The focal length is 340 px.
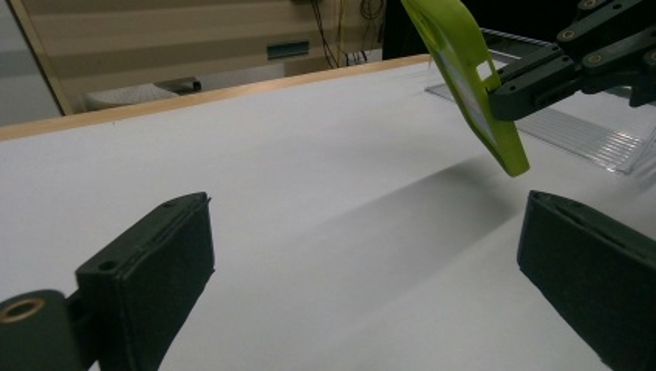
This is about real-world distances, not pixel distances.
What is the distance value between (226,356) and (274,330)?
25 millimetres

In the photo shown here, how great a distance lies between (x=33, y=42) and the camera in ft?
3.456

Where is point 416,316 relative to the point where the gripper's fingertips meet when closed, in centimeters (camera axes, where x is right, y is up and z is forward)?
(3.8, -6.3, 6.7)

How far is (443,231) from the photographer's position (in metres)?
0.235

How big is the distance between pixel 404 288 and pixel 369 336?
1.49 inches

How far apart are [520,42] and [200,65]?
1258 millimetres

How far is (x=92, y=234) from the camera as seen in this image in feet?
0.738

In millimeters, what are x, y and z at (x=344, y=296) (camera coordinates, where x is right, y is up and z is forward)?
(9, -62, 190)

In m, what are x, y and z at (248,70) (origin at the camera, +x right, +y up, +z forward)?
(-0.357, 0.513, 1.490)

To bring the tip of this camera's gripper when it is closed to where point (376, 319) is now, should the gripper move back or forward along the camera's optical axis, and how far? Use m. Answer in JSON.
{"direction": "forward", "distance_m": 0.065}

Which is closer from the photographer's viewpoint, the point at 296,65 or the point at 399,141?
the point at 399,141

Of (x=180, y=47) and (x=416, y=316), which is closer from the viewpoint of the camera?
(x=416, y=316)

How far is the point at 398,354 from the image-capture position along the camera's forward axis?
163 millimetres

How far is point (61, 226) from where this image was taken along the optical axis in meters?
0.230

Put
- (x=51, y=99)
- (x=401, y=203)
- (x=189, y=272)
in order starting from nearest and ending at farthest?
(x=189, y=272) < (x=401, y=203) < (x=51, y=99)

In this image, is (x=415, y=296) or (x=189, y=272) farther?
(x=415, y=296)

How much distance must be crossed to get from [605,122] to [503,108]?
303 mm

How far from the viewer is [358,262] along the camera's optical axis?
8.30 inches

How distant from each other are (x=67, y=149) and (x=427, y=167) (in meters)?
0.337

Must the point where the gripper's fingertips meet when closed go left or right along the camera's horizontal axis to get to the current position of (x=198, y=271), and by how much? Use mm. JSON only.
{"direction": "left", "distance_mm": 42}

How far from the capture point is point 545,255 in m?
0.083

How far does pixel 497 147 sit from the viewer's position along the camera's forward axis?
217 mm

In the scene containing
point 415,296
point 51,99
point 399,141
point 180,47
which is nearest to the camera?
point 415,296

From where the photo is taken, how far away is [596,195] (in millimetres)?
273

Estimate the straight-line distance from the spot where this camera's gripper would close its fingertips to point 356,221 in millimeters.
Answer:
130

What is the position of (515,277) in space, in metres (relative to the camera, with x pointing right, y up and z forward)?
(0.114, -0.056, 0.203)

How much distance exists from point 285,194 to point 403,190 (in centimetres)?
9.5
